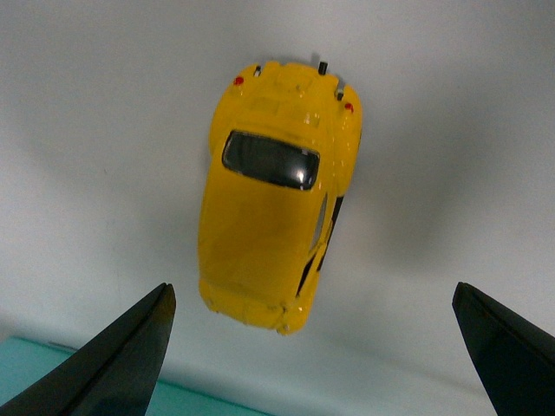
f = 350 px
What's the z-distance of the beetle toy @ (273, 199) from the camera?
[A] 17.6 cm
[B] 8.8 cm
B
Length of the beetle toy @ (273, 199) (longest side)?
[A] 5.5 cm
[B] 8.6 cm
B
